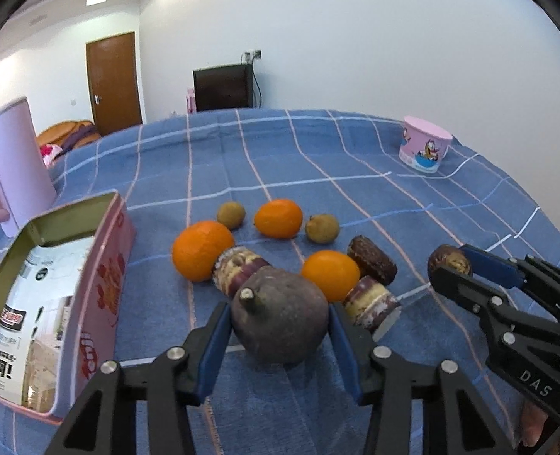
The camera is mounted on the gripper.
Q1. What's the depth to the stem near <247, 297>? [cm]
A1. The stem near <247, 297> is at a depth of 8.9 centimeters.

Q2. Estimate the true distance between the stem near <247, 297> and the open pink tin box near <92, 277>. [cm]
A2. The real-world distance between the stem near <247, 297> and the open pink tin box near <92, 277> is approximately 10.8 centimeters.

Q3. Could you tell me how far apart the dark brown fruit near <372, 259> and the pink cartoon mug near <425, 149> really are? [cm]
A3. The 3D distance between the dark brown fruit near <372, 259> and the pink cartoon mug near <425, 149> comes to 32.1 centimeters.

